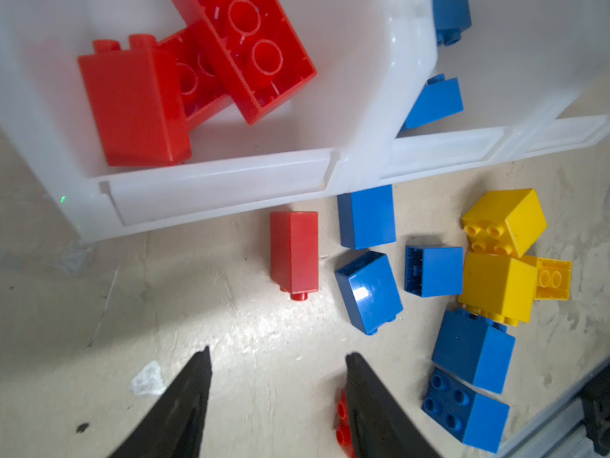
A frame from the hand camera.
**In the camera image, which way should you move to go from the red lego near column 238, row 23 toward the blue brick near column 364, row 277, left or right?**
right

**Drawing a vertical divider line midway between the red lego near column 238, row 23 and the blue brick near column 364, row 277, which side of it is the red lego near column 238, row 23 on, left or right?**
left

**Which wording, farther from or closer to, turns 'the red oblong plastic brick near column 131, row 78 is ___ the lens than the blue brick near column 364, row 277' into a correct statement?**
closer to

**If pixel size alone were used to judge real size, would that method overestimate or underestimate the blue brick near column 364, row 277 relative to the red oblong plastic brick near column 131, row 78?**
underestimate

